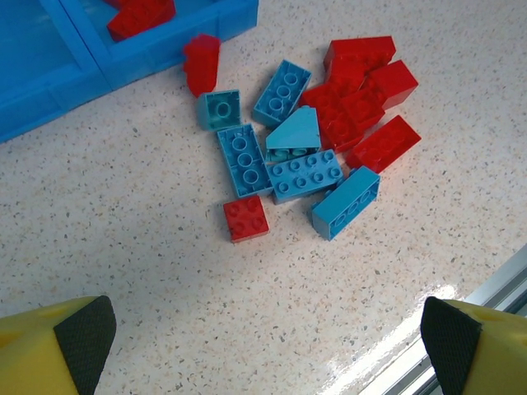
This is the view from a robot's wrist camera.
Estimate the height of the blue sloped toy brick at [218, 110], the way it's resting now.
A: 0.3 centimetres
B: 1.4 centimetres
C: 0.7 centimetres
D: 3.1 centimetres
D: 3.1 centimetres
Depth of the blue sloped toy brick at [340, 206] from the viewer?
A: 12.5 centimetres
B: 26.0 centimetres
B: 26.0 centimetres
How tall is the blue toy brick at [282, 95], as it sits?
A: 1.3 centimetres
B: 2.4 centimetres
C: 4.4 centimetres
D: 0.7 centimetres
B: 2.4 centimetres
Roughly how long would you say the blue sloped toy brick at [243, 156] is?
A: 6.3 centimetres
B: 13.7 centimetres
A: 6.3 centimetres
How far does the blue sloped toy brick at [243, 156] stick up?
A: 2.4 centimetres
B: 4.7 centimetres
A: 2.4 centimetres
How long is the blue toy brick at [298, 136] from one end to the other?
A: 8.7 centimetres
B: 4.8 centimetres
B: 4.8 centimetres
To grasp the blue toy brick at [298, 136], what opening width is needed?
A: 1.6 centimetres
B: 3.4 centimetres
B: 3.4 centimetres
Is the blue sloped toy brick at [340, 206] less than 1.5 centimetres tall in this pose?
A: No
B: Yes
A: No
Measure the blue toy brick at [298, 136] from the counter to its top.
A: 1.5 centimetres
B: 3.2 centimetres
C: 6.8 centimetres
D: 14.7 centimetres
B: 3.2 centimetres
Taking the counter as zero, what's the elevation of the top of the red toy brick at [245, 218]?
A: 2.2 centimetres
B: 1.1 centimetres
A: 2.2 centimetres
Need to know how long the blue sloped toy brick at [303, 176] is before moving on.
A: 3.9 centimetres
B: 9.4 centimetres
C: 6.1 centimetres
C: 6.1 centimetres
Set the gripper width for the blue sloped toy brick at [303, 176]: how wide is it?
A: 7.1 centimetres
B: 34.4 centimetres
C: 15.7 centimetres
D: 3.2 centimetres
D: 3.2 centimetres
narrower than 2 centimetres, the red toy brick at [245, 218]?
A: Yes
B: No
B: No
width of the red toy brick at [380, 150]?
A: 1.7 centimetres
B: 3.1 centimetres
B: 3.1 centimetres
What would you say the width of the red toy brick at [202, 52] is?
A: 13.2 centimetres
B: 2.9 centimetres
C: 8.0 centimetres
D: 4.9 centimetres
B: 2.9 centimetres
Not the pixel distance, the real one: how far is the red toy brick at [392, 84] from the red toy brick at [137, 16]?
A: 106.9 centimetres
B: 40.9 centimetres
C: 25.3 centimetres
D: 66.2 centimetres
C: 25.3 centimetres
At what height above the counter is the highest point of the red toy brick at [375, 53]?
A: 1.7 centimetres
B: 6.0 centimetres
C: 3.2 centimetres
C: 3.2 centimetres
